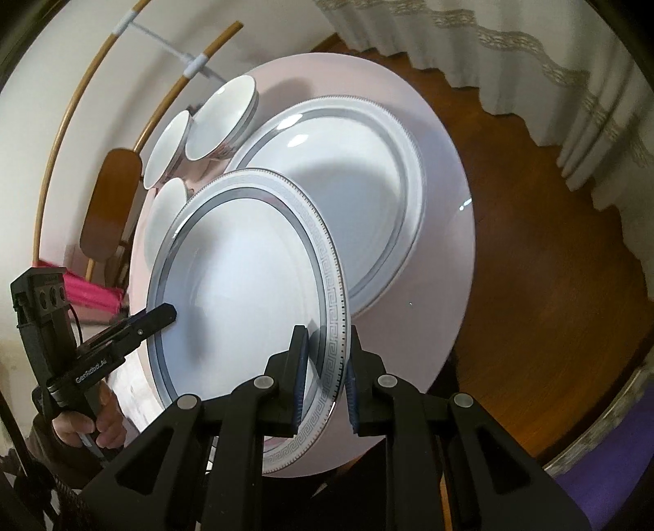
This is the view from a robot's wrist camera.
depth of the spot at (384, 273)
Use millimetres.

143 mm.

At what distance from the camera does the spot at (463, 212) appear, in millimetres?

151 mm.

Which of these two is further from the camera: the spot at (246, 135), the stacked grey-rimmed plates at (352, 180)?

The spot at (246, 135).

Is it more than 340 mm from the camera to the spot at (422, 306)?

No.

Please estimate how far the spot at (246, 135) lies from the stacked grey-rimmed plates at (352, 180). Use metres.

0.121 m.

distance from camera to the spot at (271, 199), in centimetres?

13.9 cm.

